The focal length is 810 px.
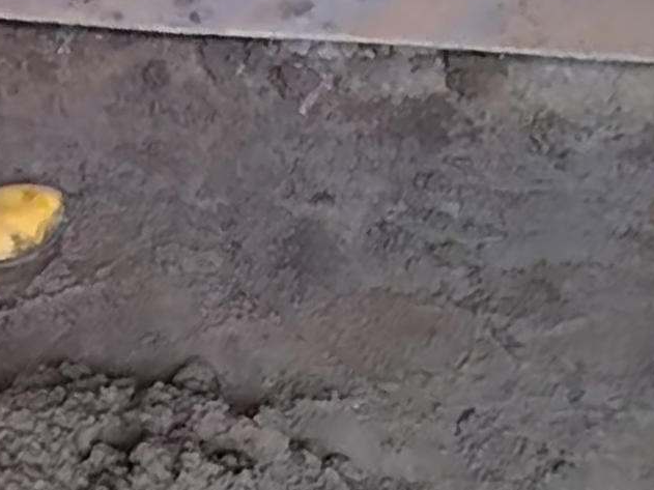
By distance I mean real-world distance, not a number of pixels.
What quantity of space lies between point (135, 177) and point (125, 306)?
16.9 centimetres

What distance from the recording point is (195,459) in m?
0.77

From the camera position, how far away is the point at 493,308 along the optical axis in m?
1.00

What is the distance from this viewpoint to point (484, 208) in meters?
1.05

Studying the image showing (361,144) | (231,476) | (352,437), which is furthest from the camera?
(361,144)

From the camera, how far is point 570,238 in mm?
1061

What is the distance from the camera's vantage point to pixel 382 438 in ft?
2.98

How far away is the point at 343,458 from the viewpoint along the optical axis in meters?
0.88

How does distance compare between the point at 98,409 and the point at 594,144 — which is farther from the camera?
the point at 594,144

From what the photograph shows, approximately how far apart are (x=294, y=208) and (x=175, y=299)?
7.56 inches

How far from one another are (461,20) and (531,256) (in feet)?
0.99

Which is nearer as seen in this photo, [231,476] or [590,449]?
[231,476]

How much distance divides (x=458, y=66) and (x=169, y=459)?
0.55m

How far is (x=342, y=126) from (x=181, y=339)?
0.32 meters

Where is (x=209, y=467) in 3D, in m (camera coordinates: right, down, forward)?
(-0.112, 0.210, 0.774)

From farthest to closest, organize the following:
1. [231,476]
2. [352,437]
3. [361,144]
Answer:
1. [361,144]
2. [352,437]
3. [231,476]

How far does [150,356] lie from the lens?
0.92 metres

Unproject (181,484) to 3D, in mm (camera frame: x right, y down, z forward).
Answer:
(-134, 220, 750)

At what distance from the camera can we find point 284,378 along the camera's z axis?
924mm

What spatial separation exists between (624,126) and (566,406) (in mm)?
360

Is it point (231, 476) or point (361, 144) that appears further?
point (361, 144)

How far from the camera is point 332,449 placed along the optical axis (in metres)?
0.89

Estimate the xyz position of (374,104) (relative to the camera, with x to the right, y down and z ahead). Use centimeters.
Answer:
(5.5, -16.8, 96.1)
